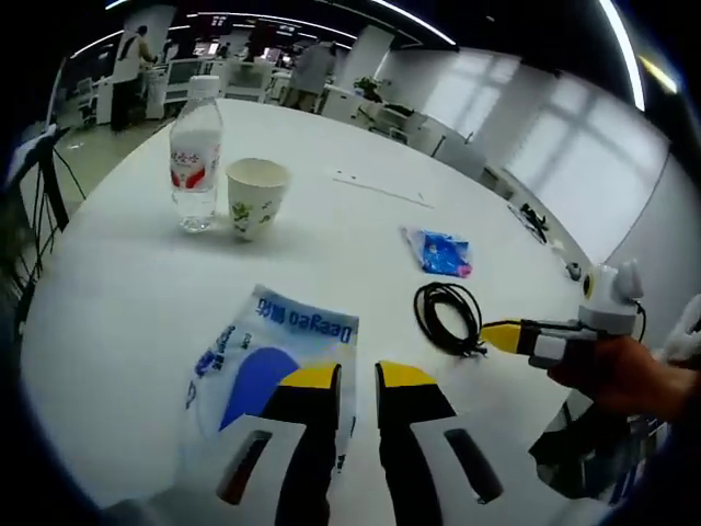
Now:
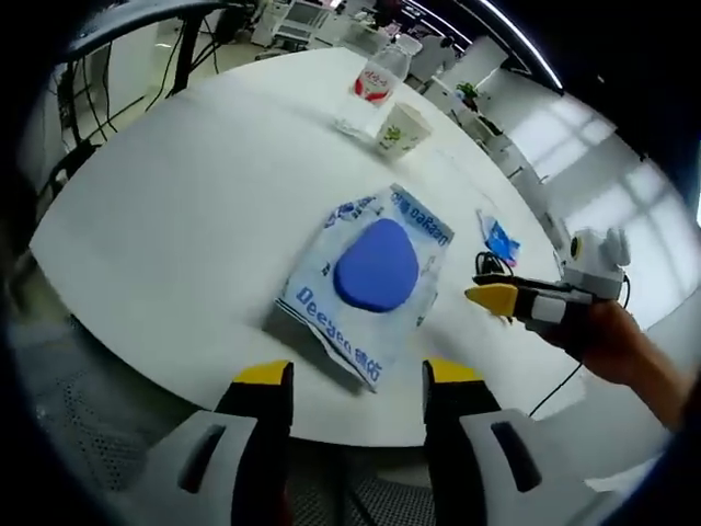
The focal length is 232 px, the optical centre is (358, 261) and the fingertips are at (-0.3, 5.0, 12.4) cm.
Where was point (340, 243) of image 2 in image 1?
[213, 412]
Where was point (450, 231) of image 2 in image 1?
[352, 319]
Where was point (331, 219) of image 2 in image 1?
[191, 391]
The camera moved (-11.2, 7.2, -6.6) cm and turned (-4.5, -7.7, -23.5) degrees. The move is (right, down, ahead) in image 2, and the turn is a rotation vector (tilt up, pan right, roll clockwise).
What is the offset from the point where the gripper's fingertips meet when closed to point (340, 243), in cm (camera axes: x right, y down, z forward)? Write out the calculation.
In image 1: (213, 412)
Lens distortion: too large to triangulate
Depth ≈ 20.9 cm
Right of the camera = (x − centre x) × depth ÷ focal length = (340 − 358) × 20.9 ÷ 232 = -1.6 cm
Down from the camera = (y − centre y) × depth ÷ focal length = (243 − 261) × 20.9 ÷ 232 = -1.6 cm
Offset = (right, down, depth) − fingertips = (-1.6, -1.6, 20.9) − (-0.3, 5.0, 12.4) = (-1.3, -6.6, 8.5) cm
Between the fingers? no
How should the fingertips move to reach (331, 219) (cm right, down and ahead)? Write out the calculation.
In image 1: (191, 391)
Lens distortion: too large to triangulate
Depth ≈ 21.1 cm
Right of the camera = (x − centre x) × depth ÷ focal length = (331 − 358) × 21.1 ÷ 232 = -2.5 cm
Down from the camera = (y − centre y) × depth ÷ focal length = (219 − 261) × 21.1 ÷ 232 = -3.8 cm
Offset = (right, down, depth) − fingertips = (-2.5, -3.8, 21.1) − (-0.3, 5.0, 12.4) = (-2.2, -8.8, 8.7) cm
Between the fingers? no
